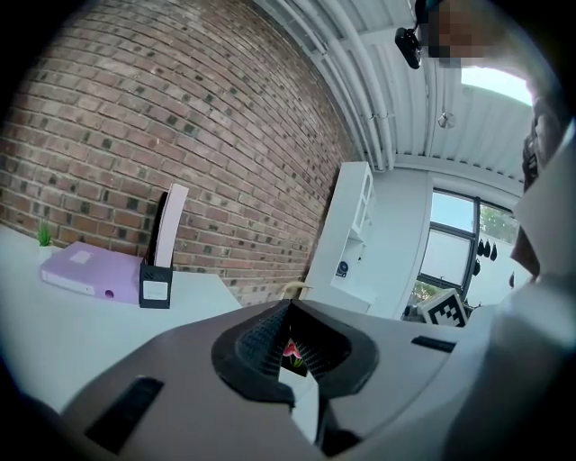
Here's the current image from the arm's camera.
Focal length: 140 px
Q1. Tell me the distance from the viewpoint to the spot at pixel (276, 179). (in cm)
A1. 80.2 centimetres

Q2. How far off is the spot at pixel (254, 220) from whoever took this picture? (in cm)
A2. 75.5 centimetres

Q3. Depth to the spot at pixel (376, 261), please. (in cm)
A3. 176.5 centimetres

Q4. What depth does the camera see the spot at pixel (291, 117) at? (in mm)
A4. 753 millimetres

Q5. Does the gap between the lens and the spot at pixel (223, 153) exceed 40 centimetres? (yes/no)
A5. Yes

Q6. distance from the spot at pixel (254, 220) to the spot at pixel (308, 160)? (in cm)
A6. 63.1 centimetres

